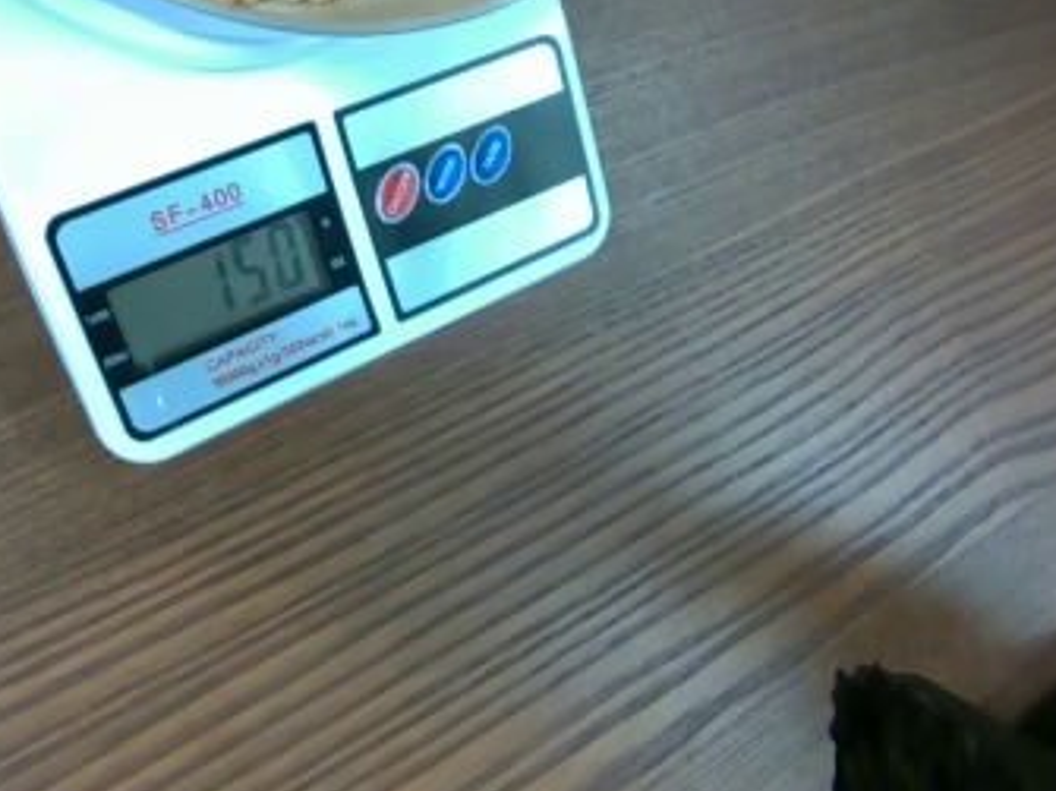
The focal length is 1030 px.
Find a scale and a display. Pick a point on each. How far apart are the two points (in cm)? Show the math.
Scale: at (282, 196), depth ≈ 24.3 cm
Display: at (200, 300), depth ≈ 23.9 cm
Gap in the image plane ≈ 3.1 cm
Depth gap = 24.3 − 23.9 = 0.4 cm
Total distance = √(gap in the image plane² + depth gap²) = √(3.1² + 0.4²) = 3.1 cm
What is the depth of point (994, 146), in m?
0.376
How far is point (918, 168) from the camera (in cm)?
36.0
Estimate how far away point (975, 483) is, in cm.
38.3
